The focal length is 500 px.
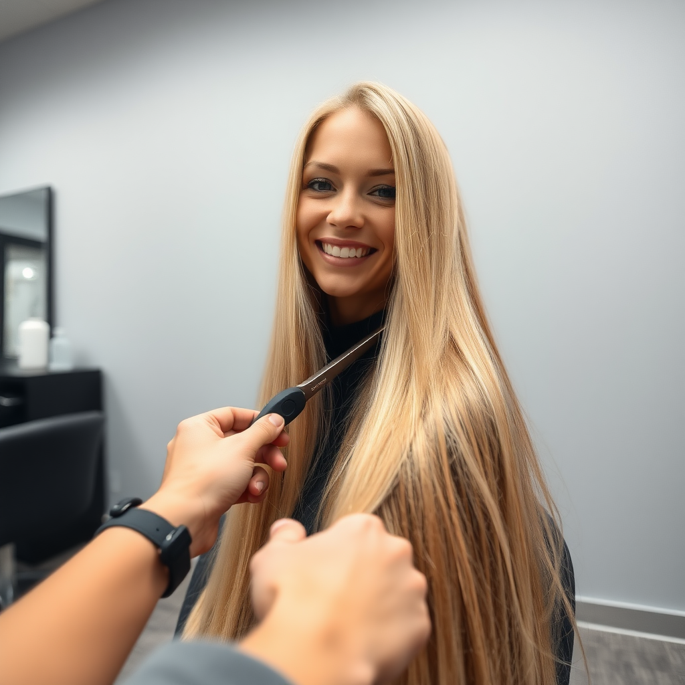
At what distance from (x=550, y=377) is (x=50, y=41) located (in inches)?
122

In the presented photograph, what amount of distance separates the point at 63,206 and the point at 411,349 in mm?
2669

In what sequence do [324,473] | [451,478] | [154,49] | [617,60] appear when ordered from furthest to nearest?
[154,49] → [617,60] → [324,473] → [451,478]

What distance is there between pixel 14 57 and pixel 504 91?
279cm

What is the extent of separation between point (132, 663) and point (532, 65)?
97.7 inches

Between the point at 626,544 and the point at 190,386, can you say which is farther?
the point at 190,386

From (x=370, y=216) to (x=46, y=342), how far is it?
7.69ft

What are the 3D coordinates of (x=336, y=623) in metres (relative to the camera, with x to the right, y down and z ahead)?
(0.00, 0.18, 0.32)

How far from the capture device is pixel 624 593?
1781mm

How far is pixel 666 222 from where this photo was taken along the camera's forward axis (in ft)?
5.45

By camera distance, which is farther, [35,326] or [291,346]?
[35,326]

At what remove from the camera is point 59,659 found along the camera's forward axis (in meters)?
0.41

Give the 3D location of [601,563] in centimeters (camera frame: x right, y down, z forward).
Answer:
(94, 81, 181)

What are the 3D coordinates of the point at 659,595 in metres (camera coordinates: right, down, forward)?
(1.11, 0.89, 1.74)

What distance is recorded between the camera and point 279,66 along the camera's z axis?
2.14 metres

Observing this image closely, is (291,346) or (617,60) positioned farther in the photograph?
(617,60)

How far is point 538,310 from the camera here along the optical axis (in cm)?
181

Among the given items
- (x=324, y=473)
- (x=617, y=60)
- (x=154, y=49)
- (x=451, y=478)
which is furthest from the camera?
(x=154, y=49)

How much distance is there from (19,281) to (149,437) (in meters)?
1.21

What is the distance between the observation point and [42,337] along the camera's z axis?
8.38 ft

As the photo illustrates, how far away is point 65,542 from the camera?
96.7 inches

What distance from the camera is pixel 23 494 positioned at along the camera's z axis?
5.45ft

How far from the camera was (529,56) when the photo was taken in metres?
1.76
